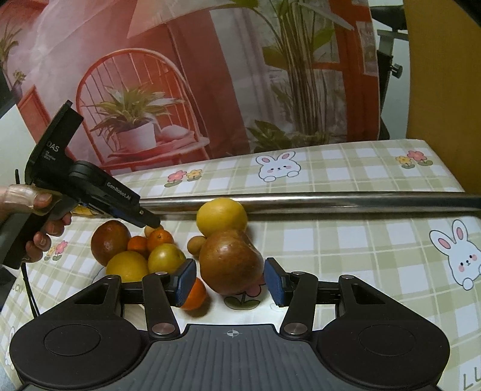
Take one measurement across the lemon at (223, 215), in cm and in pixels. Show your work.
Actual size: about 5.9 cm
Endpoints: (196, 220), (245, 212)
Size in the image = sqrt((245 - 196)^2 + (220 - 212)^2) = 50 px
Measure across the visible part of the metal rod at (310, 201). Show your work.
Actual size: about 2.5 cm
Endpoints: (310, 192), (310, 213)
Size in the image = 213 - 192 = 21 px
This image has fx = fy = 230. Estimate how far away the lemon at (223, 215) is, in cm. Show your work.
Depth = focal length * actual size / size in the image = 230 * 5.9 / 50 = 27.1 cm
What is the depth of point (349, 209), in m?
0.240
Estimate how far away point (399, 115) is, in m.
0.665
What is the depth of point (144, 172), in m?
0.503
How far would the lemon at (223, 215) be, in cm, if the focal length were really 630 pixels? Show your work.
Depth = focal length * actual size / size in the image = 630 * 5.9 / 50 = 74.3 cm
